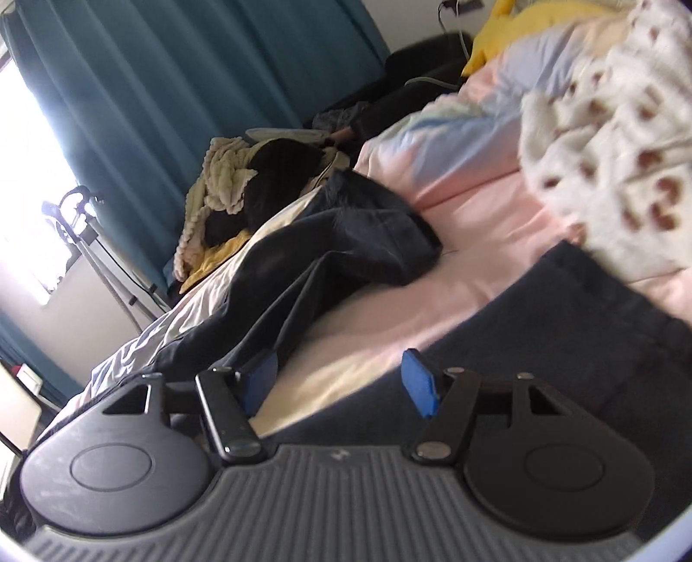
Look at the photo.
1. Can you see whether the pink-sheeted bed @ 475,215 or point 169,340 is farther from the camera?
Point 169,340.
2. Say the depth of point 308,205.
0.419 metres.
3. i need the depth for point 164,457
0.049 metres.
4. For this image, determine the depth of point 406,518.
0.039 metres.
